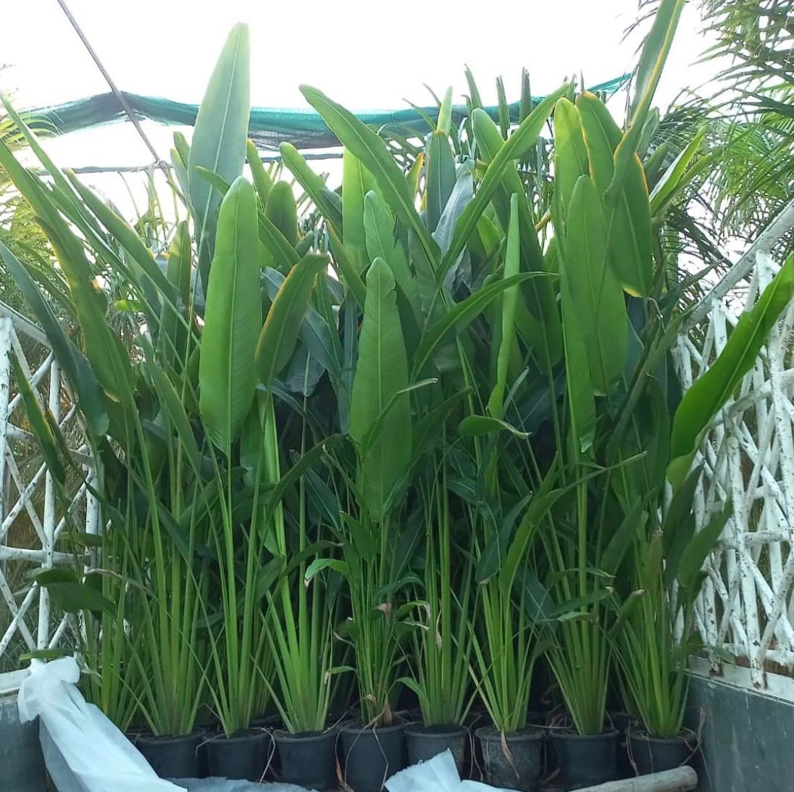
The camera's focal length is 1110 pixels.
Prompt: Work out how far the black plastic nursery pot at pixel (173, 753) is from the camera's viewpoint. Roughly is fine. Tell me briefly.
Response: It's 313 cm away.

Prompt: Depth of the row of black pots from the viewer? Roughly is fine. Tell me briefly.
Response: About 313 cm.

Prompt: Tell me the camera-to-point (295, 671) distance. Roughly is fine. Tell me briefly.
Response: Roughly 319 cm from the viewpoint.

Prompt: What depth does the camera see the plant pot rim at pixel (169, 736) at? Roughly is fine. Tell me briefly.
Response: Estimated at 318 cm.

